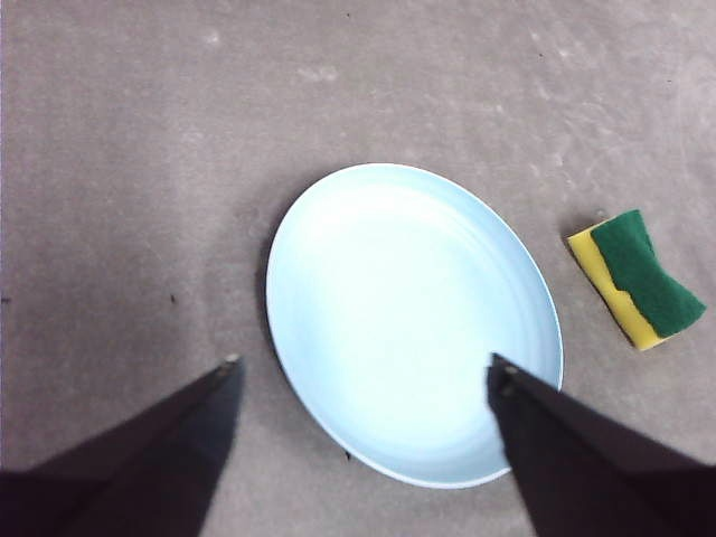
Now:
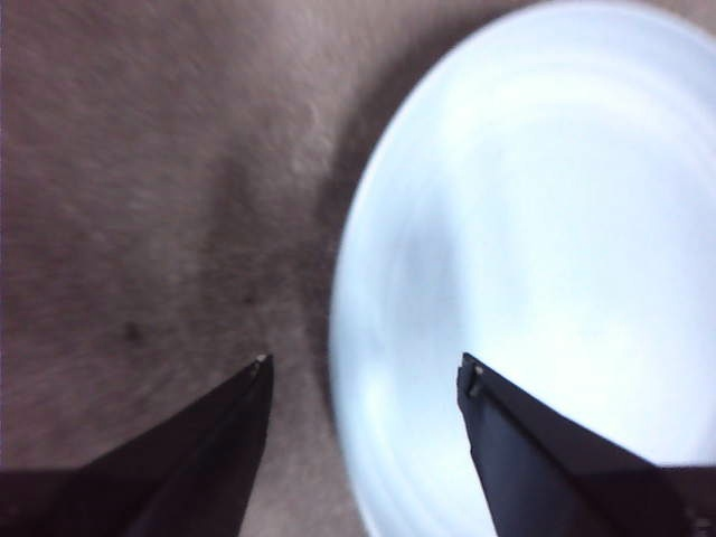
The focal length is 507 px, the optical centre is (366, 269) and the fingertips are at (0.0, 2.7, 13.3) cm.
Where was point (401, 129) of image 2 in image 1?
[296, 215]
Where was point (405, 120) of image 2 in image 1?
[299, 211]
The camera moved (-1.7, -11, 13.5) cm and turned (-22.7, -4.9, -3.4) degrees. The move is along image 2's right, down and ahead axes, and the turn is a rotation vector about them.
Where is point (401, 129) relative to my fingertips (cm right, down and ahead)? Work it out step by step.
In image 1: (296, 215)
Lens distortion: small
Without the rotation = (296, 215) rotated by (22.7, 4.9, 3.4) degrees = (344, -11)
Shift in y = -11 - 129 = -140 px
Pixels from centre = -11 - 269 = -280 px
Depth = (focal length × move down - pixels from centre × move ahead) / shift = (507 × (-11) - (-280) × 13.5) / (-140) = (-5577 - (-3780)) / (-140) = -1797 / (-140) = 12.8 cm
Right of the camera = (x - centre x) × depth / focal length = (401 - 366) × 12.8 / 507 = 0.9 cm
Down from the camera = (y - centre y) × depth / focal length = (129 - 269) × 12.8 / 507 = -3.5 cm
From the fingertips = (right, down, depth) - fingertips = (0.9, -3.5, 12.8) - (0.0, 2.7, 13.3) = (0.9, -6.2, -0.5) cm
Would closing now pinch that exact spot? no
